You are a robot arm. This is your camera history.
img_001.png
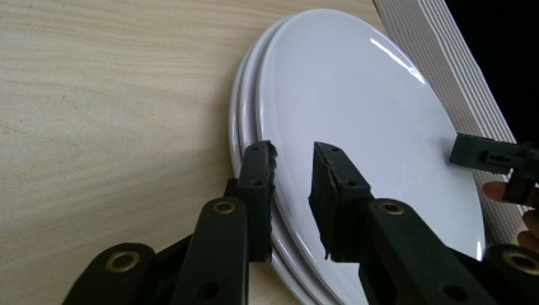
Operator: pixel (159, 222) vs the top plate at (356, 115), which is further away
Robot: The top plate at (356, 115).
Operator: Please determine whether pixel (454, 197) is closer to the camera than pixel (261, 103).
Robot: Nope.
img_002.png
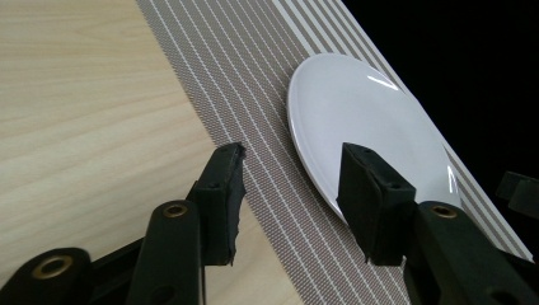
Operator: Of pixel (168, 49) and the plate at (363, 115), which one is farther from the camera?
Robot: The plate at (363, 115).
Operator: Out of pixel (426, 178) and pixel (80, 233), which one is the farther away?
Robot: Pixel (426, 178).
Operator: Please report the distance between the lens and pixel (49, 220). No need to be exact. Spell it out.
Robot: Twelve centimetres.
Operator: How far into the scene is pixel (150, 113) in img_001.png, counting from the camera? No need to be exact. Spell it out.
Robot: Twelve centimetres.
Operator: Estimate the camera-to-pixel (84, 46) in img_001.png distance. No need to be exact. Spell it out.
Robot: Twelve centimetres.
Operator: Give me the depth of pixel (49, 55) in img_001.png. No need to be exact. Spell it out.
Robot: Eleven centimetres.
